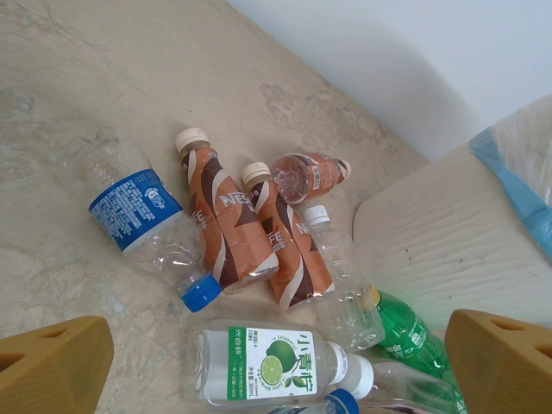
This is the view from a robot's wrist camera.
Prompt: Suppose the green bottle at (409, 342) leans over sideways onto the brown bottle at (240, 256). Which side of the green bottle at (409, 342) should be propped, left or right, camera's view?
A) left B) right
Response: A)

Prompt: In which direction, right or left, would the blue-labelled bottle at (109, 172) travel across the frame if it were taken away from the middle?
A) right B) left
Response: B)

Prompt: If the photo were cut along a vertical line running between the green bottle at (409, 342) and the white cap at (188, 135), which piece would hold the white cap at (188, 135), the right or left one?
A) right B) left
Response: B)

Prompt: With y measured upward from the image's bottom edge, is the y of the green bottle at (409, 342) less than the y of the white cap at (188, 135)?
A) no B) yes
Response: B)

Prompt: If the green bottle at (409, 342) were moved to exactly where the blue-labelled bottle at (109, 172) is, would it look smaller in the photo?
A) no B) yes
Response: A)

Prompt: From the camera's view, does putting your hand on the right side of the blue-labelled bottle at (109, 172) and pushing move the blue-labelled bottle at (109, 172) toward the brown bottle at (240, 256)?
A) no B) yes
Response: A)

